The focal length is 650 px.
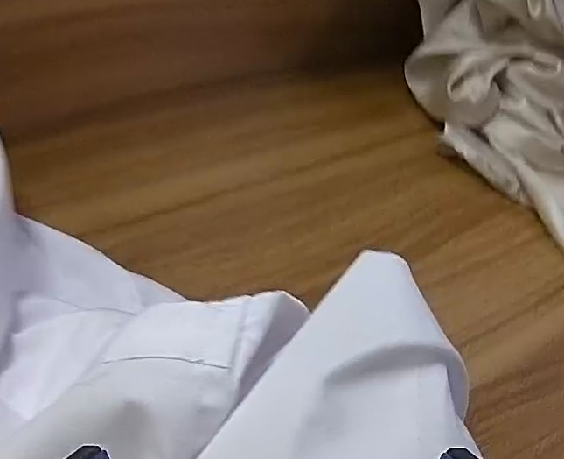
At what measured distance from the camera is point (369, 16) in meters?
0.532

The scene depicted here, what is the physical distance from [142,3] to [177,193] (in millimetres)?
125

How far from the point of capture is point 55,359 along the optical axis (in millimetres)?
259

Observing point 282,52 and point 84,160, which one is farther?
point 282,52

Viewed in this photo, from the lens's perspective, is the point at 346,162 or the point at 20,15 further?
the point at 346,162

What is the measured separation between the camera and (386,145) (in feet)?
1.609

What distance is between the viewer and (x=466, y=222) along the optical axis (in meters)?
0.454

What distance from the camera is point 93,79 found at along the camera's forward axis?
41.7cm

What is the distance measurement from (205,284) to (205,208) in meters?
0.058

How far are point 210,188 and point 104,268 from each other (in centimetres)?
10.3

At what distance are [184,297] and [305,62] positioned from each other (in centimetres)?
26.8

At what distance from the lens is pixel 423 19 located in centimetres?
53.0

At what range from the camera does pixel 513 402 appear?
1.166ft

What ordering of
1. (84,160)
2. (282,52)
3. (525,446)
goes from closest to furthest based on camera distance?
1. (525,446)
2. (84,160)
3. (282,52)

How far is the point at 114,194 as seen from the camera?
389 mm

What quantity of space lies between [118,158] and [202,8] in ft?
0.389

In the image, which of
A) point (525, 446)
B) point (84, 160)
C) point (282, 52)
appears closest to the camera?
point (525, 446)

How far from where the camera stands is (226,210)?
0.404 metres

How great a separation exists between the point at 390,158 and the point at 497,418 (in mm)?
211

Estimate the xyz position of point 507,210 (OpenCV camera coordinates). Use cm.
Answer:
(16.9, -1.7, 47.7)

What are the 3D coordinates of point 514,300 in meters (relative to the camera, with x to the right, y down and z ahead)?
(0.153, 0.044, 0.413)

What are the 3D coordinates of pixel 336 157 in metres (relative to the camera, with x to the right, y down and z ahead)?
(0.038, -0.051, 0.465)

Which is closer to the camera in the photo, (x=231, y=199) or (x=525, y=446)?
(x=525, y=446)
